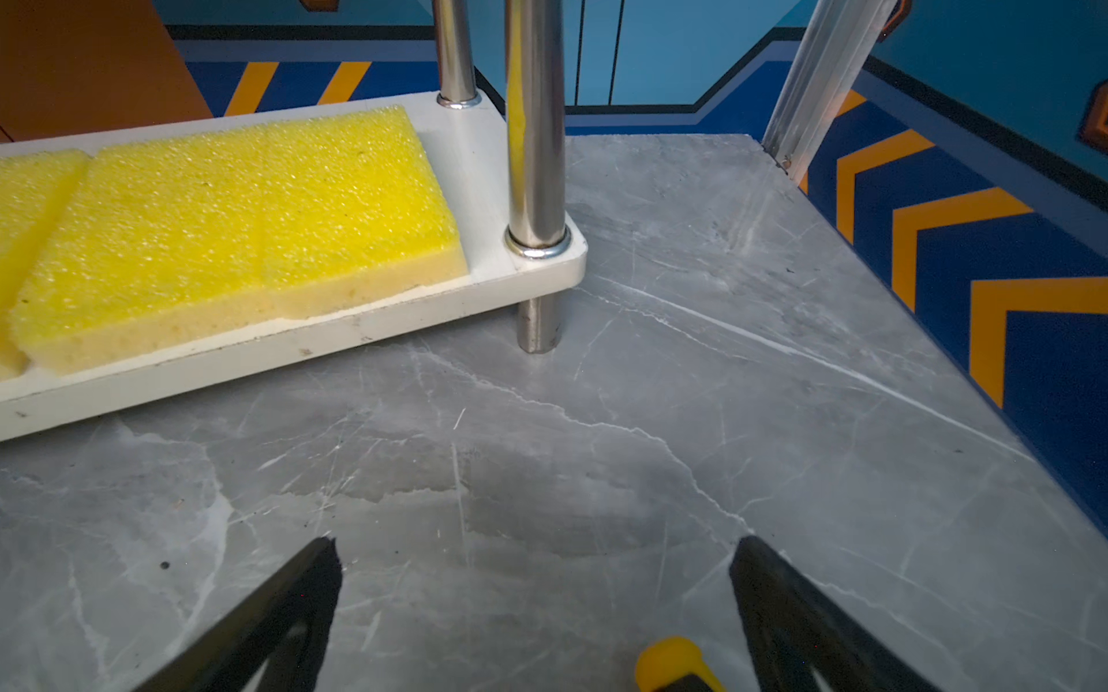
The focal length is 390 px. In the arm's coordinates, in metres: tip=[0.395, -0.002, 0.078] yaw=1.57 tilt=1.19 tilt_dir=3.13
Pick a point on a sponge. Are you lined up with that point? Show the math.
Sponge: pixel (359, 224)
Where the gripper would land if lowered vertically: (534, 608)
Gap right in the picture: about -0.065 m
Gap up in the picture: about 0.101 m
Picture right, in the arm's axes = (cos(yaw), sin(yaw)) = (cos(1.57), sin(1.57)) = (0.001, 1.000)
Picture up, in the arm's axes = (-sin(yaw), cos(yaw)) = (-1.000, 0.001)
Move = gap right * picture right + gap up * picture up = -0.065 * (0.001, 1.000) + 0.101 * (-1.000, 0.001) = (-0.101, -0.065) m
Target = tip + move = (0.395, -0.002) + (-0.101, -0.065) = (0.294, -0.067) m
Length of the move = sqrt((-0.101)^2 + (-0.065)^2) = 0.120 m
Lined up (within 0.02 m)? 0.120 >= 0.02, so no
